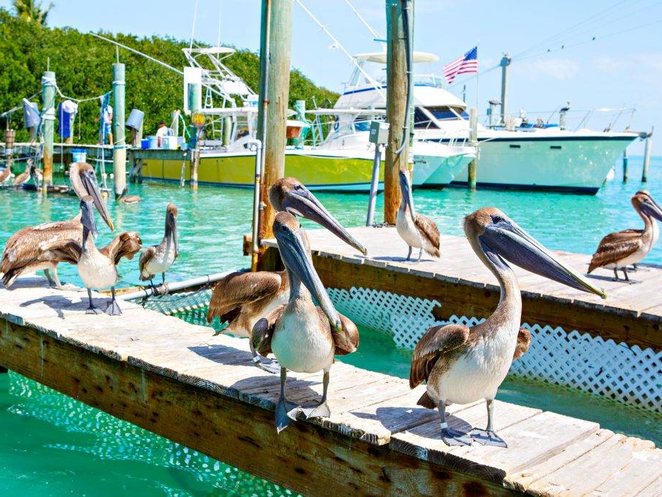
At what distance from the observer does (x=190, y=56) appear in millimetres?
29108

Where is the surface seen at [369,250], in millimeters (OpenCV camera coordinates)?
(449, 25, 8780)

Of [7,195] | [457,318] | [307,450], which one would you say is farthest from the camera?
[7,195]

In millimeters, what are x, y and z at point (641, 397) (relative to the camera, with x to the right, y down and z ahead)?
(2545, 1222, 6199)

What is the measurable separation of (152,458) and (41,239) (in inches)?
82.4

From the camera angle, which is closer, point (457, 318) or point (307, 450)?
point (307, 450)

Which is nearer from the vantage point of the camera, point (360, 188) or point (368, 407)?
point (368, 407)

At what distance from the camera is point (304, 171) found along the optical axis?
26053 millimetres

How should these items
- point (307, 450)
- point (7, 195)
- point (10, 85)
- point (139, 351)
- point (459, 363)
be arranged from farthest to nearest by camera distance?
point (10, 85)
point (7, 195)
point (139, 351)
point (307, 450)
point (459, 363)

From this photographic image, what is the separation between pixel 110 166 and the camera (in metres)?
35.8

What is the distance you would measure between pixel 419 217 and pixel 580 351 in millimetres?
2148

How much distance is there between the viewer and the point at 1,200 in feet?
69.5

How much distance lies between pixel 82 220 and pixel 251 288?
177 centimetres

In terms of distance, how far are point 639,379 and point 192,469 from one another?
11.9ft

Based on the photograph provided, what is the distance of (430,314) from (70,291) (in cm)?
340

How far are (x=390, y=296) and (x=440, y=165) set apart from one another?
2080 cm

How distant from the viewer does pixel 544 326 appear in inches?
258

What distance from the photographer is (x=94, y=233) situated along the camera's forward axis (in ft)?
18.7

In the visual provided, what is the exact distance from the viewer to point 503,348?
3.14m

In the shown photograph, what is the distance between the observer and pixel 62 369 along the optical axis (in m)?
5.06

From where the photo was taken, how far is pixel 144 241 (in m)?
14.6

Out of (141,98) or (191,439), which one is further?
(141,98)

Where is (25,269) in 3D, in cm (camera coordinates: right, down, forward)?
(-252, 17, 617)
